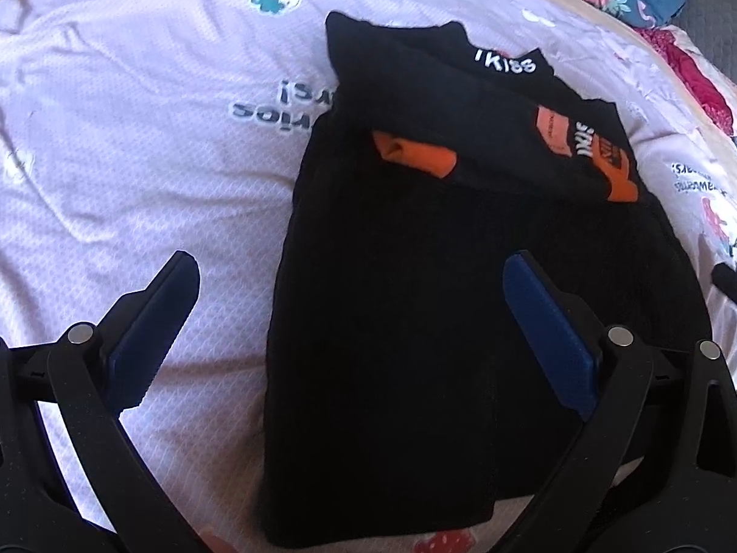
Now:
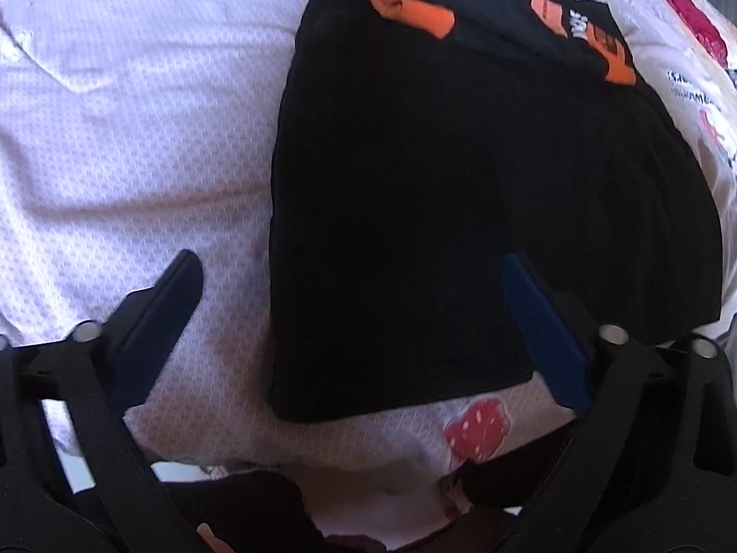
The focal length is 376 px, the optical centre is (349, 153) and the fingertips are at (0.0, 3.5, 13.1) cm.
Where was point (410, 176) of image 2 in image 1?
[397, 349]
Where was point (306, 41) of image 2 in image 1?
[303, 202]
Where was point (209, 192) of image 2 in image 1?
[208, 361]
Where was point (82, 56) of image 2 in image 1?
[83, 195]
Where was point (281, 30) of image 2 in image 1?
[279, 180]
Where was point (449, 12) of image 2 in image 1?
[451, 153]
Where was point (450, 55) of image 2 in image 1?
[449, 199]
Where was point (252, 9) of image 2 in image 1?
[251, 153]
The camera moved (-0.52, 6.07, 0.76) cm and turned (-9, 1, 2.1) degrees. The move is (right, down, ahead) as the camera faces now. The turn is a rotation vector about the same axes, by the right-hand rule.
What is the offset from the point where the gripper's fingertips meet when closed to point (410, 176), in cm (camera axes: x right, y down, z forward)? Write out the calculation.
In image 1: (397, 349)
Lens distortion: too large to triangulate
Depth ≈ 17.8 cm
Right of the camera = (x - centre x) × depth / focal length = (410 - 349) × 17.8 / 376 = 2.9 cm
Down from the camera = (y - centre y) × depth / focal length = (176 - 153) × 17.8 / 376 = 1.1 cm
From the fingertips = (right, down, depth) - fingertips = (2.9, 1.1, 17.8) - (0.0, 3.5, 13.1) = (2.9, -2.4, 4.7) cm
Between the fingers? no
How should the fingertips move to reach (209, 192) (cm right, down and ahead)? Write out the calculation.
In image 1: (208, 361)
Lens distortion: too large to triangulate
Depth ≈ 15.6 cm
Right of the camera ≈ -6.1 cm
Down from the camera ≈ 1.7 cm
From the fingertips = (right, down, depth) - fingertips = (-6.1, 1.7, 15.6) - (0.0, 3.5, 13.1) = (-6.1, -1.8, 2.5) cm
Between the fingers? no
